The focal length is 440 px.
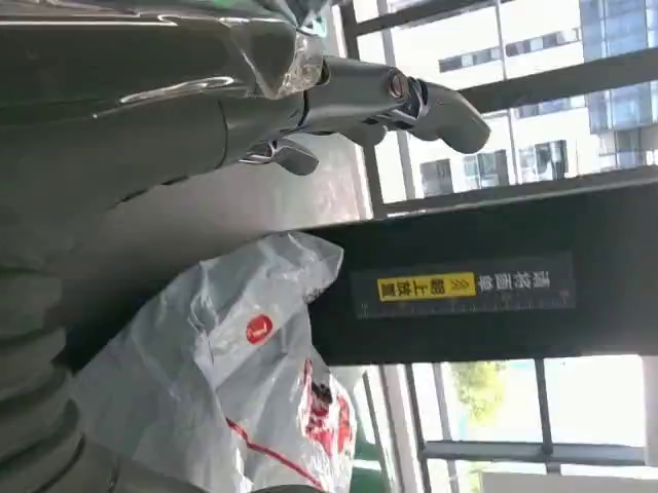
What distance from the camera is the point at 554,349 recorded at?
0.364 meters

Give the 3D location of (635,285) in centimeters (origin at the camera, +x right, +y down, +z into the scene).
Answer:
(24.9, 3.1, 33.0)

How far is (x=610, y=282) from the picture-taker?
0.338 metres

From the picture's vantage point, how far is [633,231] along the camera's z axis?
1.073 ft

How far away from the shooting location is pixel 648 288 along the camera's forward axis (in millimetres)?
327

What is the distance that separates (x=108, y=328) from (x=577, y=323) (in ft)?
1.174

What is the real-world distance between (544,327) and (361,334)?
0.569 ft

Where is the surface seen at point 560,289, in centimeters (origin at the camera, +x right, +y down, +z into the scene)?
(19.8, 3.6, 35.5)

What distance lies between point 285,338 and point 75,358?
0.138 m

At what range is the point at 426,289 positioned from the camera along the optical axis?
1.335ft

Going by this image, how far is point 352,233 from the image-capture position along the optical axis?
0.433 m

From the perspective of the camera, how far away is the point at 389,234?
0.417m

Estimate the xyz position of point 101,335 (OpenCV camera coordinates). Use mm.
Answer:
(-144, 57, 297)

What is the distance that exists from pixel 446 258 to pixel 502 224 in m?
0.058

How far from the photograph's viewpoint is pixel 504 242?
371 millimetres

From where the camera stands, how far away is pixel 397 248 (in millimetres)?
415
